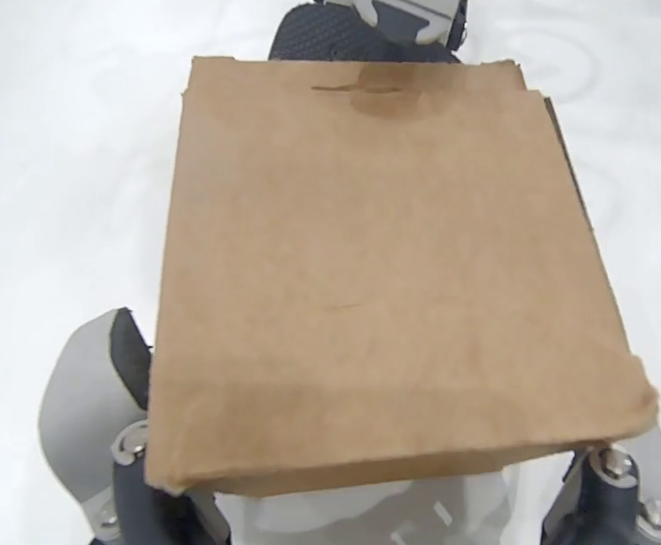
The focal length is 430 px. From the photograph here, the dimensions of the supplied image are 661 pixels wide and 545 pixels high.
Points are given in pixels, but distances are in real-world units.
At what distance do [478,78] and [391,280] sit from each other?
2.62 inches

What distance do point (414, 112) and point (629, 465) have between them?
0.293 feet

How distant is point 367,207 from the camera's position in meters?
0.087

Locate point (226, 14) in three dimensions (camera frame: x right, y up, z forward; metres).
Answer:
(-0.063, 0.159, 0.286)

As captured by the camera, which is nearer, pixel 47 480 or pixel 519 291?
pixel 519 291

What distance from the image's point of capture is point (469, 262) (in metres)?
0.079

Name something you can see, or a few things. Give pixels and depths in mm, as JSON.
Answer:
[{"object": "carton", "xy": [374, 267], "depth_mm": 79}]

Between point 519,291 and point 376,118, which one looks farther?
point 376,118

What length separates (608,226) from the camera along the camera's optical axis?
0.600ft

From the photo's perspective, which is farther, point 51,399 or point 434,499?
point 434,499

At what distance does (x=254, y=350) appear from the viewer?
72 millimetres

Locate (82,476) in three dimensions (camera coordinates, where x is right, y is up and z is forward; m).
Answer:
(-0.047, -0.038, 0.080)

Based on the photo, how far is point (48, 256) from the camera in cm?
18.9

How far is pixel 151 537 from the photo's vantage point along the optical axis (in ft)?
0.215

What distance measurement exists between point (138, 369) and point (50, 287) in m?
0.112

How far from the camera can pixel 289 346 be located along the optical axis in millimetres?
72

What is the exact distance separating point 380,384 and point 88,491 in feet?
0.195

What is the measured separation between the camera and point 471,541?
0.116 metres
